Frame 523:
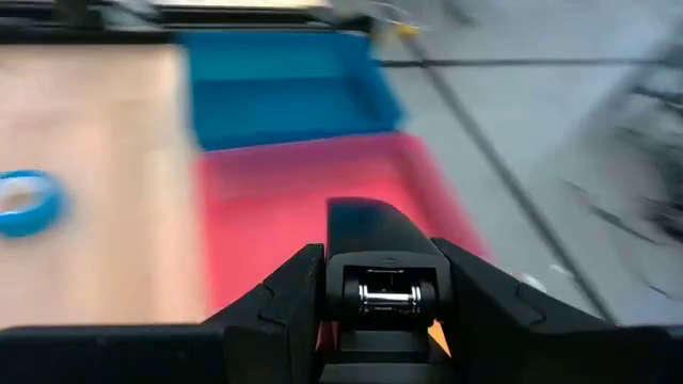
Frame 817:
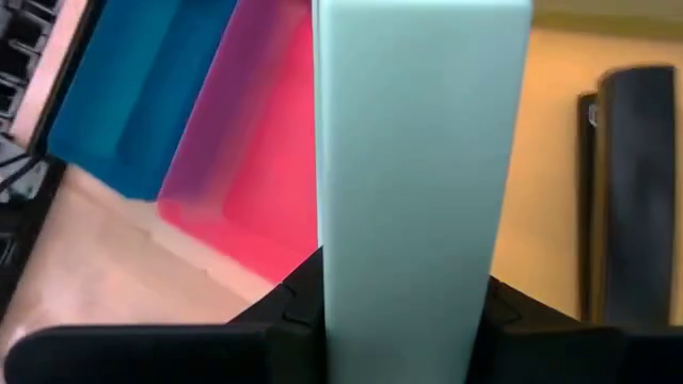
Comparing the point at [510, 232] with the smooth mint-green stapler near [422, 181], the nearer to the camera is the smooth mint-green stapler near [422, 181].
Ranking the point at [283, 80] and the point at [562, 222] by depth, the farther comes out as the point at [283, 80].
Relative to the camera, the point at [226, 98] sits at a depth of 331 millimetres.
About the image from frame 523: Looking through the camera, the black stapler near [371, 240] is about 96 millimetres away.
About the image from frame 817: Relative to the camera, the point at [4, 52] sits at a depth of 552 millimetres.
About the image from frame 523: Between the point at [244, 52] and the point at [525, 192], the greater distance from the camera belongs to the point at [525, 192].
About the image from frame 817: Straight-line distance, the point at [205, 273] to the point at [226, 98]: 177 millimetres.
